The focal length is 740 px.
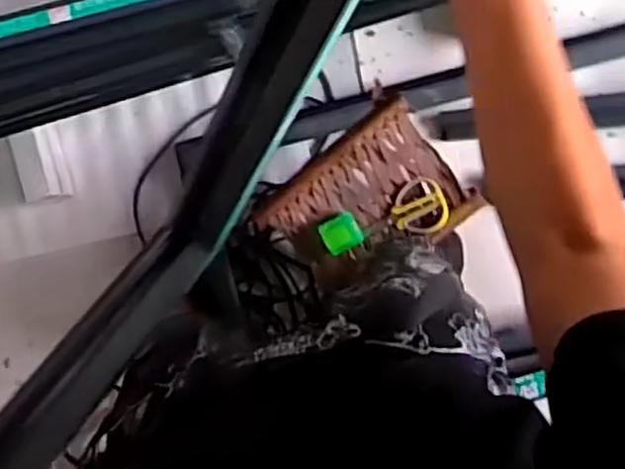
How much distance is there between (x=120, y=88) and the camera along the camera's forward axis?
4.427ft

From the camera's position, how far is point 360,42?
4.944ft

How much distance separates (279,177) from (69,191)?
18.13 inches

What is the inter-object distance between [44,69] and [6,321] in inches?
24.97

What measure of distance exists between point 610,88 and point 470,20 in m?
1.110

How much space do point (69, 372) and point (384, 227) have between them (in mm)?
654

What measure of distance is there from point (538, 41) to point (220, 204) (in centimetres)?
40.8

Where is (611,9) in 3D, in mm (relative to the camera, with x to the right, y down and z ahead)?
(586, -440, 1422)

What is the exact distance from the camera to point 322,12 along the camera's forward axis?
60.3 centimetres

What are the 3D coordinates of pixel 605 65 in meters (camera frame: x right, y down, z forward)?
(0.596, -0.343, 1.478)

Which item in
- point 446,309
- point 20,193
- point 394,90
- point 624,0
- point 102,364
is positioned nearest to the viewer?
point 446,309

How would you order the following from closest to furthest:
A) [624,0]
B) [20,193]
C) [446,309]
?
[446,309] < [624,0] < [20,193]

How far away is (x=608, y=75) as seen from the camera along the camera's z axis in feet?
4.858

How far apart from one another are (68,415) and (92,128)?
0.993 m

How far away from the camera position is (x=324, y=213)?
4.168 ft

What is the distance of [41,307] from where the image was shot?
160.3 centimetres

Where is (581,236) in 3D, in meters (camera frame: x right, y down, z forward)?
(0.170, 0.002, 0.460)

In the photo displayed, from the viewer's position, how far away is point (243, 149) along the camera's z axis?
737 millimetres

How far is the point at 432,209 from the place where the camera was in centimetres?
121.9

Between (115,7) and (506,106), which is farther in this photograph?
(115,7)

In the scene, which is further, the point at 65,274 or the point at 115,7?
the point at 65,274

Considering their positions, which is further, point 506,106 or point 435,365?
point 435,365

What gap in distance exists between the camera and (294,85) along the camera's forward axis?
0.667 m
